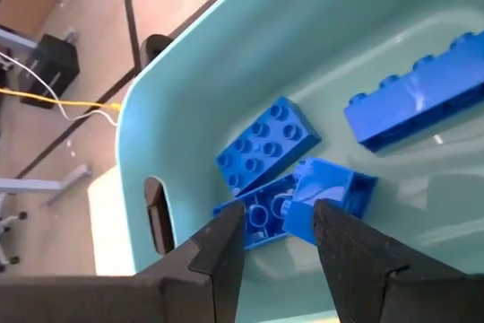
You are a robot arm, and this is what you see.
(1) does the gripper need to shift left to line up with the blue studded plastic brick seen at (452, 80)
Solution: No.
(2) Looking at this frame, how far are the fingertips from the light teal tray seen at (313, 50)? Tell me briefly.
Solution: 10.0 cm from the fingertips.
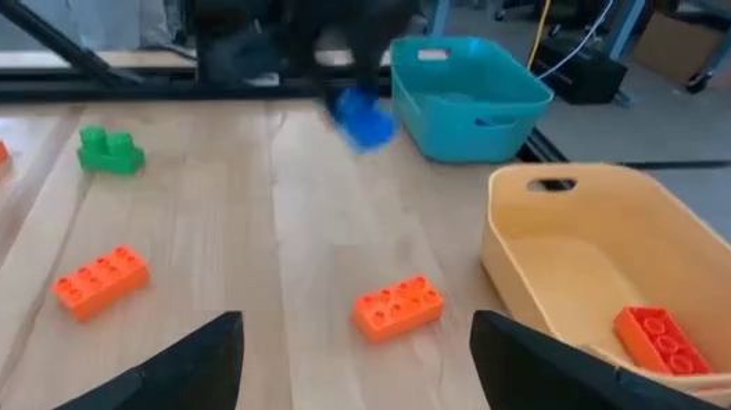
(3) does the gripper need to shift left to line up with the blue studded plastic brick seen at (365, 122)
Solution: No.
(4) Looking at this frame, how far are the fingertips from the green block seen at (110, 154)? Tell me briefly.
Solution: 43.1 cm from the fingertips.
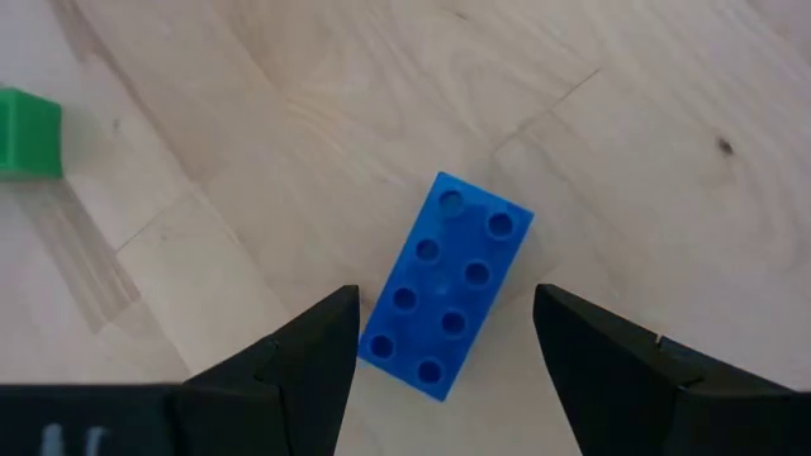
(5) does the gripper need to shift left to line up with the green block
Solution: Yes.
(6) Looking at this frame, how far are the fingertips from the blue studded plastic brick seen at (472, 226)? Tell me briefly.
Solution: 2.6 cm from the fingertips.
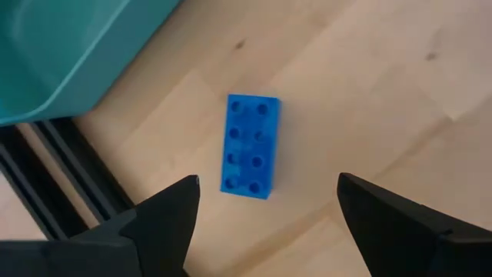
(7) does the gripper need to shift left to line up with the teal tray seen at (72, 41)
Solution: Yes.
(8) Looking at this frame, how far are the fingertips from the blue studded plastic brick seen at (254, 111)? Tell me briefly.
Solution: 5.3 cm from the fingertips.
